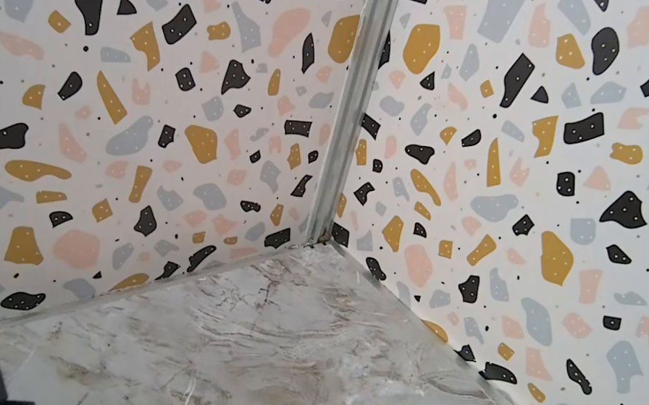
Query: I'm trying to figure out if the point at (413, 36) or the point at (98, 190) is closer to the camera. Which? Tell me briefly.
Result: Looks like the point at (98, 190).
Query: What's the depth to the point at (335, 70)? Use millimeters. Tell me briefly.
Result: Maybe 773 mm.
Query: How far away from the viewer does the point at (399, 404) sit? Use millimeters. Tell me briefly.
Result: Close to 582 mm.
